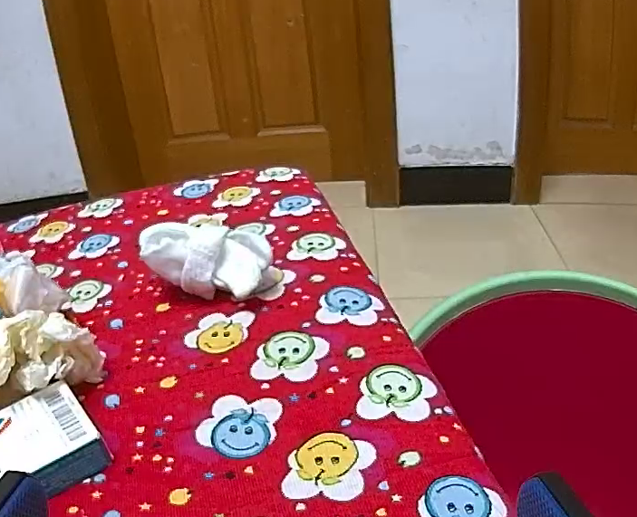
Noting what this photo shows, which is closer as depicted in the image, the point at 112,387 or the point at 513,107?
the point at 112,387

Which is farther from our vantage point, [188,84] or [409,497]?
[188,84]

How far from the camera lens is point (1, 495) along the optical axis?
85 mm

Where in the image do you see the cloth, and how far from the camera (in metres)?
[300,464], 0.221 metres

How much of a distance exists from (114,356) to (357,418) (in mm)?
142

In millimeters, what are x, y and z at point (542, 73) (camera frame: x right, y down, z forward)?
(642, -540, 1462)

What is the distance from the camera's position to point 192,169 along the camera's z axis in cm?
188.9

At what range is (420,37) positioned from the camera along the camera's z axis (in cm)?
143.5

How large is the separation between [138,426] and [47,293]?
0.099 m

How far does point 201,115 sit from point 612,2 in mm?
1433

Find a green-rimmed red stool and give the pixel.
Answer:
(598, 410)

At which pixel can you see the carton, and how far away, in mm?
(11, 455), 205 mm

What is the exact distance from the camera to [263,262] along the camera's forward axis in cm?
31.5

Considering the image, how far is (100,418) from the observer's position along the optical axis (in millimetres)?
251

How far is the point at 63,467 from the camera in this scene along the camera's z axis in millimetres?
210

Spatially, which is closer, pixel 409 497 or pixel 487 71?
pixel 409 497

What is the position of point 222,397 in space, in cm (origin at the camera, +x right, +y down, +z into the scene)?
(-4.6, 6.6, 25.8)

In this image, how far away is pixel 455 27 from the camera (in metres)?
1.413

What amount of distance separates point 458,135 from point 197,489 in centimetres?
151.3

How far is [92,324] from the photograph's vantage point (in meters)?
0.323
